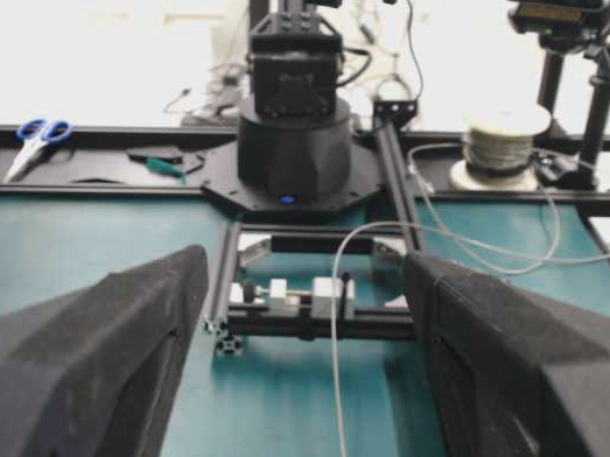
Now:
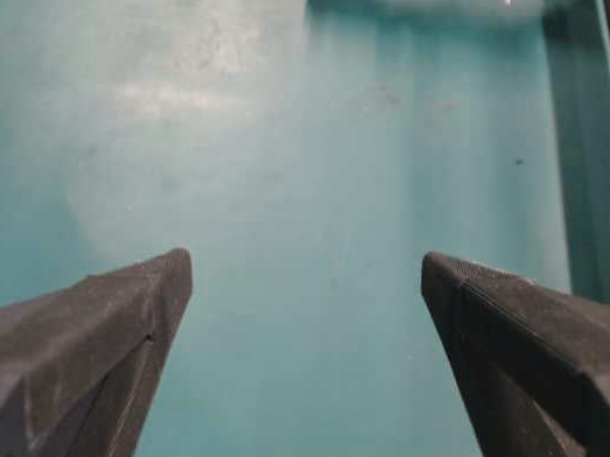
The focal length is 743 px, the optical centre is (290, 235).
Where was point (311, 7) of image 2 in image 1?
[215, 370]
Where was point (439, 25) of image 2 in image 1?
[309, 375]
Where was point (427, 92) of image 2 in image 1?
[303, 427]
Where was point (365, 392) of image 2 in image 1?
out of view
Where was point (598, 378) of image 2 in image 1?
on the gripper
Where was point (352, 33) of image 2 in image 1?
[246, 387]
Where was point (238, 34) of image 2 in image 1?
hidden
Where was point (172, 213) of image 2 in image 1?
out of view
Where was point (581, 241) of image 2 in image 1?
out of view
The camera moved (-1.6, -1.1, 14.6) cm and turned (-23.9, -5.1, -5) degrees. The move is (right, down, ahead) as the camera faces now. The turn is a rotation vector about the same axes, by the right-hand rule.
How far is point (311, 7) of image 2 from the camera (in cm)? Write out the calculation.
Same point in image 1: (215, 370)
Lens distortion: small
Without the rotation = (215, 370) rotated by (23.9, 5.1, 5) degrees = (284, 51)
Shift in y = 51 - 7 = 44 px
Pixels from centre = 51 - 235 = -184 px
Depth = (focal length * move down - pixels from centre * move ahead) / shift = (743 * (-1.1) - (-184) * 14.6) / 44 = (-817.3 - (-2686.4)) / 44 = 1869.1 / 44 = 42.5 cm
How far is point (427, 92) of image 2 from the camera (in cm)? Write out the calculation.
Same point in image 1: (303, 427)
Lens distortion: small
Without the rotation = (303, 427) rotated by (23.9, 5.1, 5) degrees = (366, 116)
Shift in x = 366 - 427 = -61 px
Pixels from centre = 366 - 290 = 76 px
Depth = (focal length * move right - pixels from centre * move ahead) / shift = (743 * (-1.6) - 76 * 14.6) / (-61) = (-1188.8 - 1109.6) / (-61) = -2298.4 / (-61) = 37.7 cm
